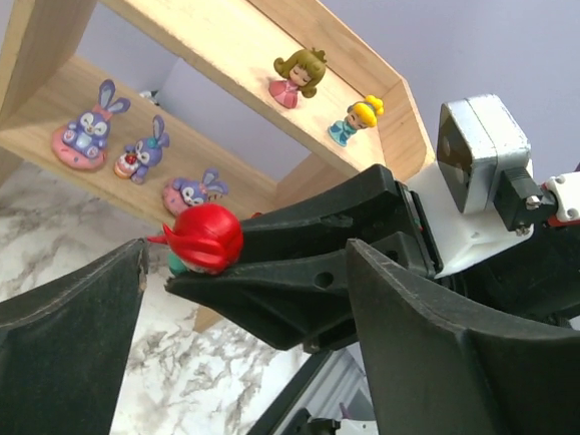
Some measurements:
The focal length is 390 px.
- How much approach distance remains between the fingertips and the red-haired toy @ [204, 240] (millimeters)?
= 18
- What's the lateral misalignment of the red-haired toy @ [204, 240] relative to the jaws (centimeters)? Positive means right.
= -1.9
